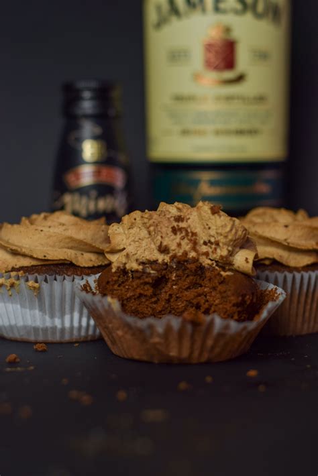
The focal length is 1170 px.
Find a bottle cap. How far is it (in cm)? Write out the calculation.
Pixel: (92, 98)
Edges: (63, 96), (121, 99)
Apparent span = sqrt((121 - 63)^2 + (99 - 96)^2) = 58 px
Physical span: about 2.9 cm
Depth = focal length * physical span / apparent span = 1170 * 2.9 / 58 = 58.5 cm
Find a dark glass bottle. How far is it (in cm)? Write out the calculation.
Pixel: (92, 152)
Edges: (91, 80), (92, 218)
Apparent span = sqrt((92 - 91)^2 + (218 - 80)^2) = 138 px
Physical span: about 7.0 cm
Depth = focal length * physical span / apparent span = 1170 * 7.0 / 138 = 59.3 cm
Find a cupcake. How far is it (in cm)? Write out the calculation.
Pixel: (179, 286)
Edges: (76, 286), (282, 292)
Apparent span = sqrt((282 - 76)^2 + (292 - 286)^2) = 206 px
Physical span: about 7.4 cm
Depth = focal length * physical span / apparent span = 1170 * 7.4 / 206 = 42.0 cm
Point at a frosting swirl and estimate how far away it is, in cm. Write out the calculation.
Pixel: (180, 238)
Edges: (109, 236), (253, 243)
Apparent span = sqrt((253 - 109)^2 + (243 - 236)^2) = 144 px
Physical span: about 5.2 cm
Depth = focal length * physical span / apparent span = 1170 * 5.2 / 144 = 42.2 cm
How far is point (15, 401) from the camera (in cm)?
38.7
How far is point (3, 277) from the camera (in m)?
0.448
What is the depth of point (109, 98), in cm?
58.6
